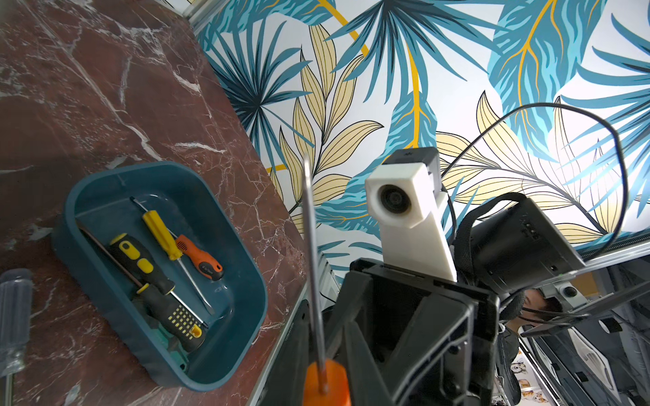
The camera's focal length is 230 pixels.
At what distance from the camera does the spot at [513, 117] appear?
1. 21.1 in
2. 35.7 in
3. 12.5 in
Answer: 1
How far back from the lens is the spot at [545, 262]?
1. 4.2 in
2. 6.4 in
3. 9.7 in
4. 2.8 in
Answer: 2
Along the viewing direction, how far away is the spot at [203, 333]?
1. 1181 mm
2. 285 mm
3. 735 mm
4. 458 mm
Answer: 2
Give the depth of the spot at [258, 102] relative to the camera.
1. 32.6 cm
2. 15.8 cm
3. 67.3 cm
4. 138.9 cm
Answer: 3
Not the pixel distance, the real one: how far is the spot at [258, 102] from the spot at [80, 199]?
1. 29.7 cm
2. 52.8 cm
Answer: 2
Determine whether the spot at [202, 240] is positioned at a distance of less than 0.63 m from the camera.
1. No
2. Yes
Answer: 2
